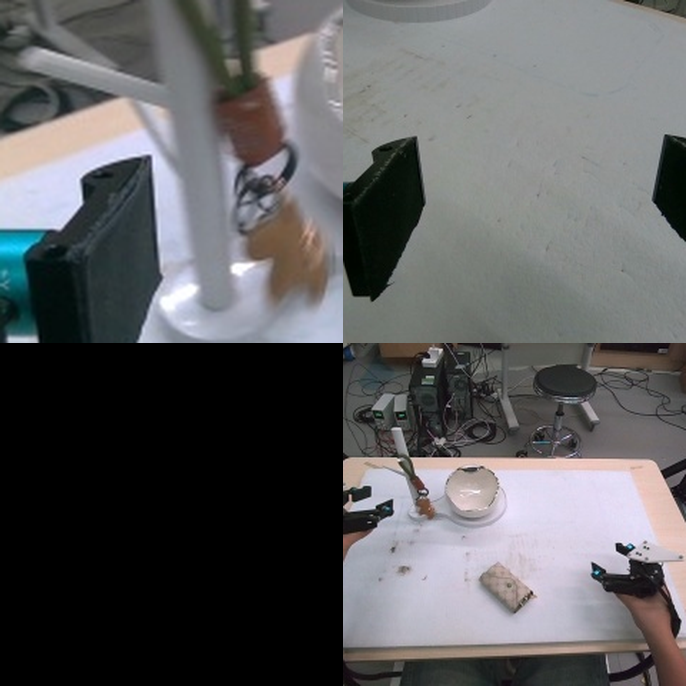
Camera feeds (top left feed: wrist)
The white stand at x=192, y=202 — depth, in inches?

9.3 in or so.

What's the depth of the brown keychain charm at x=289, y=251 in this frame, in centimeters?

23.4 cm from the camera.

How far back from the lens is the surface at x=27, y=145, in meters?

Its depth is about 0.455 m.

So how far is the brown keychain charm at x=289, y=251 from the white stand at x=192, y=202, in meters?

Best guess: 0.047 m.

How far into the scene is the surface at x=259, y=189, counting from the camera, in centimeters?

It's roughly 22.0 cm from the lens.

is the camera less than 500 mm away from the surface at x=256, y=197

Yes.

